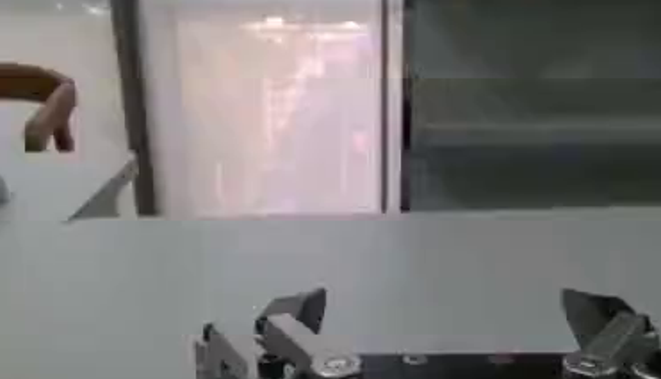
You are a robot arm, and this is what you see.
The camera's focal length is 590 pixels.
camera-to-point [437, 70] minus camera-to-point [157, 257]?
approx. 91 cm

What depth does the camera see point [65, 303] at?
approx. 45 cm

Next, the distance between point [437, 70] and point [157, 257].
approx. 105 cm

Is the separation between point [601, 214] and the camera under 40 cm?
no

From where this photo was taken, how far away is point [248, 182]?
approx. 178 cm

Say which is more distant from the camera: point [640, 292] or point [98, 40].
point [98, 40]

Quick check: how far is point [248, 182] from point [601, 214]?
approx. 133 cm

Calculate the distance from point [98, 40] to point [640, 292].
approx. 160 cm

